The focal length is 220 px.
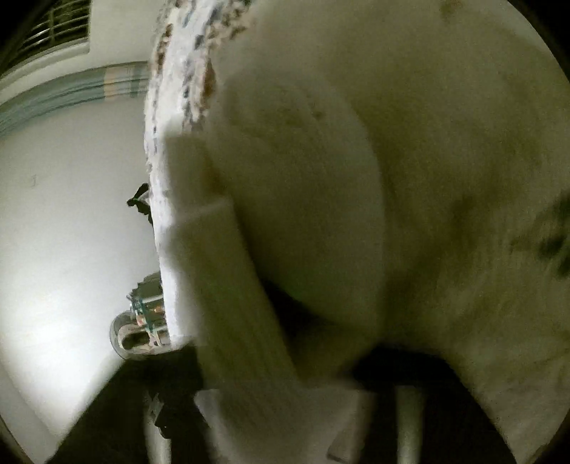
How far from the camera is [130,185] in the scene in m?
1.427

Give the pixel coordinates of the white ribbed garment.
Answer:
(228,286)

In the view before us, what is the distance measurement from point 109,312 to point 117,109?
1643 mm

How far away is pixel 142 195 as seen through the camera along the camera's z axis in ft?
4.737

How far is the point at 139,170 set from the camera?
1453 mm

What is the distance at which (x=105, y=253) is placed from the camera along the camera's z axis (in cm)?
134.8

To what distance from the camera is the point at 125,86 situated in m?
0.954

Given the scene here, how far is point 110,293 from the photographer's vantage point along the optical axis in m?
1.374

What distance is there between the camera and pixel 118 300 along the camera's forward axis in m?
1.420

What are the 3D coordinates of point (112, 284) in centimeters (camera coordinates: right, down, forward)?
(-138.8, 32.4, 138.5)

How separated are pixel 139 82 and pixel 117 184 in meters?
0.827

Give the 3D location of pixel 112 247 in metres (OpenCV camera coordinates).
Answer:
(-1.360, 0.026, 1.384)

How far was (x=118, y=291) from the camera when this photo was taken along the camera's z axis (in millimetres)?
1422
